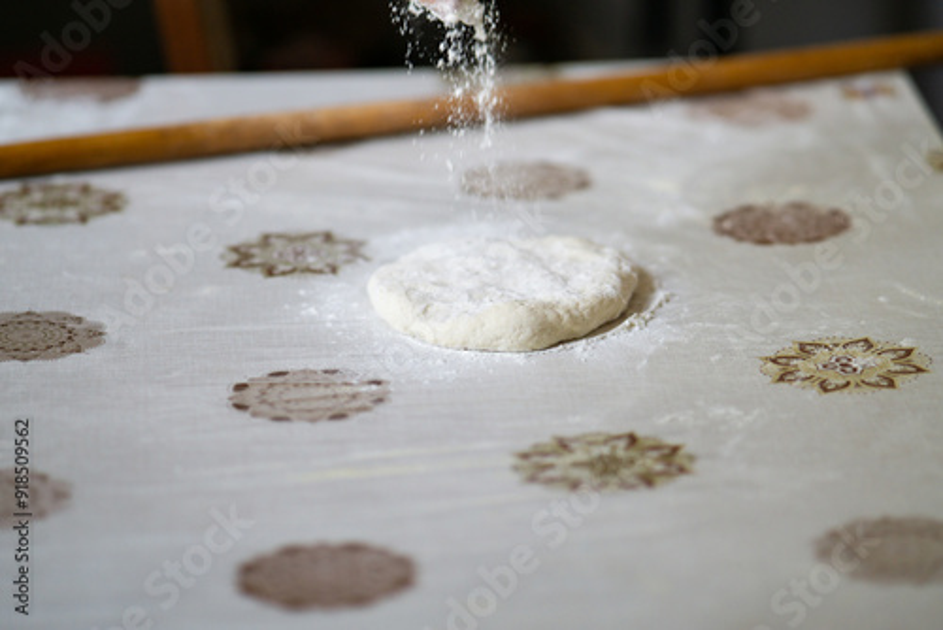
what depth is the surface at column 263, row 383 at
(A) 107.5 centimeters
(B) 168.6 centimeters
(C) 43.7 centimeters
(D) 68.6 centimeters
(A) 107.5 centimeters
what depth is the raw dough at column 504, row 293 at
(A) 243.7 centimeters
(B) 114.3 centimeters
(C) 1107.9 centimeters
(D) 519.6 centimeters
(B) 114.3 centimeters
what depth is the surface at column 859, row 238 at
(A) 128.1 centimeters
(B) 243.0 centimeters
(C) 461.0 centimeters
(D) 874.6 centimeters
(A) 128.1 centimeters
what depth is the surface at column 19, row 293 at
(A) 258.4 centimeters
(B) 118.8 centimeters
(B) 118.8 centimeters
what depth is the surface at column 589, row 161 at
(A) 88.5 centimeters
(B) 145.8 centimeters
(B) 145.8 centimeters
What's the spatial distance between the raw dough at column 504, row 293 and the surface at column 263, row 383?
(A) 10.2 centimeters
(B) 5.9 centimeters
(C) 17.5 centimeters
(C) 17.5 centimeters
